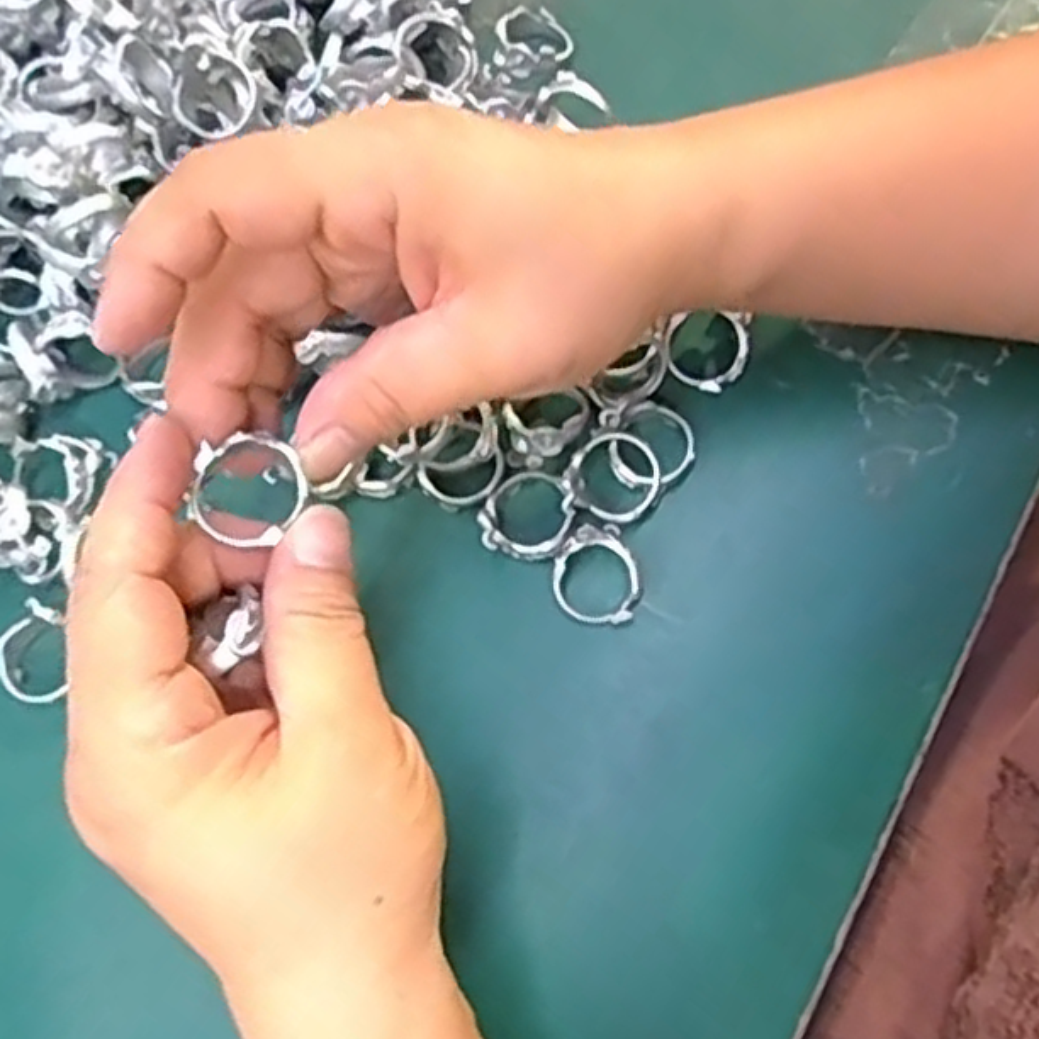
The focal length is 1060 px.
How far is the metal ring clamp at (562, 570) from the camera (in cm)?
29.9
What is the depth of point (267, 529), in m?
0.233
